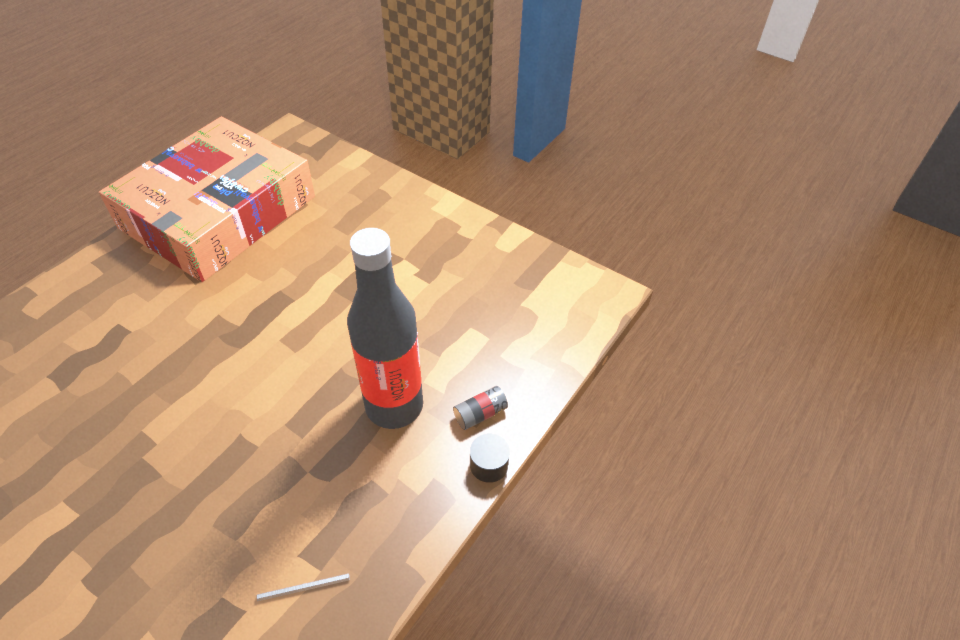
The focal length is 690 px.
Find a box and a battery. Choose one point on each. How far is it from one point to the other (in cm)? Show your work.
Box: at (209, 196), depth ≈ 81.9 cm
Battery: at (480, 407), depth ≈ 68.1 cm
Difference in the image plane ≈ 39.6 cm
Depth difference = 81.9 - 68.1 = 13.8 cm
Straight-line distance = √(difference in the image plane² + depth difference²) = √(39.6² + 13.8²) = 41.9 cm
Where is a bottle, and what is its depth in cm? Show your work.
Position in the image: (383, 335)
Edge pixels: (349, 331), (416, 325)
Apparent span = √((416 - 349)² + (331 - 325)²) = 67 px
Actual span ≈ 5.7 cm
Depth = focal length · actual span / apparent span = 690 · 5.7 / 67 = 58.7 cm
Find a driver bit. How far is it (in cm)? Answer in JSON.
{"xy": [303, 587], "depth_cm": 58.8}
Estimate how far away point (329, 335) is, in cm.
76.6
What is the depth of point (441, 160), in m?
2.38
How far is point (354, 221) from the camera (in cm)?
88.3
